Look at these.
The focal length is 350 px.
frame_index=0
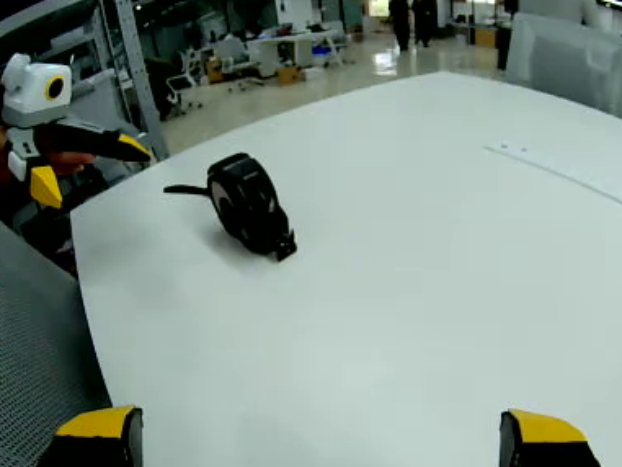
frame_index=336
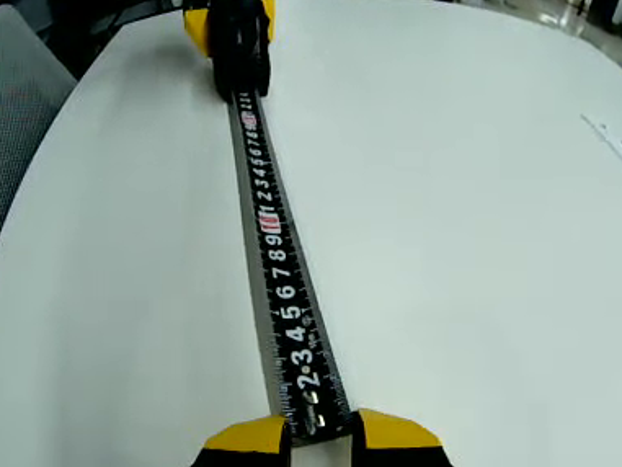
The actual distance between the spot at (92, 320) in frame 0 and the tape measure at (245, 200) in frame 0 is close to 21 centimetres.
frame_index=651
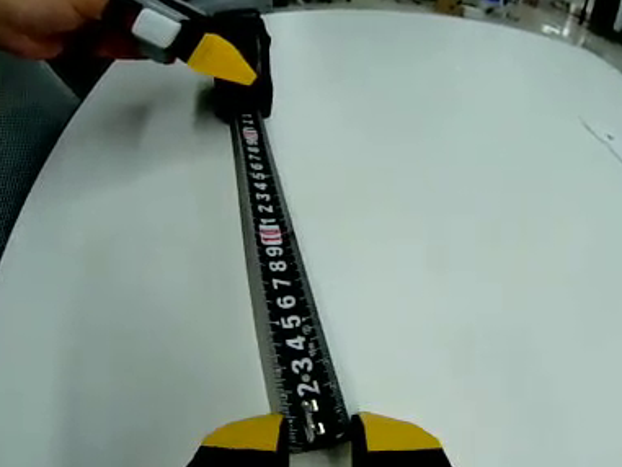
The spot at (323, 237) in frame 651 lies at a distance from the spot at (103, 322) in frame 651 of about 12 centimetres.
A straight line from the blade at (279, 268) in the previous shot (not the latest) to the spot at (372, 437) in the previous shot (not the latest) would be 9 centimetres long.
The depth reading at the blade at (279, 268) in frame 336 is 16 centimetres.
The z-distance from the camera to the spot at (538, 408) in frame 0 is 16 centimetres.
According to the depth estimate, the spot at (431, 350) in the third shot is 14 centimetres from the camera.
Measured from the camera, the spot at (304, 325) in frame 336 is 14 centimetres away.
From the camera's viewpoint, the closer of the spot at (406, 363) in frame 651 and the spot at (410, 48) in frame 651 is the spot at (406, 363) in frame 651.
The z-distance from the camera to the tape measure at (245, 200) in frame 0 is 32 centimetres.
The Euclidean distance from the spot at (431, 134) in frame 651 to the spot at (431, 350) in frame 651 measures 18 centimetres.
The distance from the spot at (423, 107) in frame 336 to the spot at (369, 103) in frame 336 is 4 centimetres.
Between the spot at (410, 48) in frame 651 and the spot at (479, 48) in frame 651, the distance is 13 centimetres.
